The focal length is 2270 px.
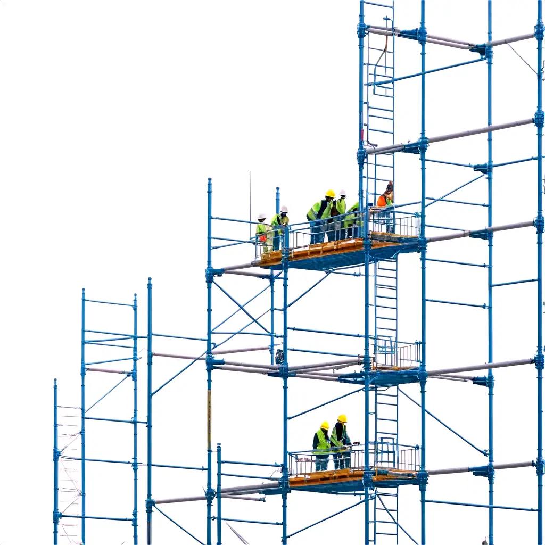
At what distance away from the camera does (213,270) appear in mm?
66812

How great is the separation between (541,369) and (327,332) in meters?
7.30

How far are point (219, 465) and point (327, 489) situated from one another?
3475mm

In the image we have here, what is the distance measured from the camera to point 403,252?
62594 mm

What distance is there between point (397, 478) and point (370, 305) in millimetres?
4776

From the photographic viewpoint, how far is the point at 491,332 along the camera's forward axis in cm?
6297

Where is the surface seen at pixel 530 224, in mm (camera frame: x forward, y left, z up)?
(60312, -6868, 1266)

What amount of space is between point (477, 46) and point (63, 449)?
1981 centimetres

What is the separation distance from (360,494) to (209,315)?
7165mm

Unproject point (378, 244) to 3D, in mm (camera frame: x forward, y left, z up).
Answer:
(62000, -2901, 763)

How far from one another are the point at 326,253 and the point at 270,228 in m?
3.86

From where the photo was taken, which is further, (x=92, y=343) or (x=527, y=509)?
(x=92, y=343)

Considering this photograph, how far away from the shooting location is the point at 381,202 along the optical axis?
208 feet

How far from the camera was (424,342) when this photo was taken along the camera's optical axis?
61812 mm

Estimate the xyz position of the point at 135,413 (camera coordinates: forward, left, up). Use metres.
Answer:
(73.44, 4.42, -4.57)

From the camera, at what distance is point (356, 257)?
63281 millimetres

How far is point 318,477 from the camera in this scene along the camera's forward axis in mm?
63531

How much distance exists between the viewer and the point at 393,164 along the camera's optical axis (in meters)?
64.3

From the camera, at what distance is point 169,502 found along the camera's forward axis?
68312 millimetres

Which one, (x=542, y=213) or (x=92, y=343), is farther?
(x=92, y=343)
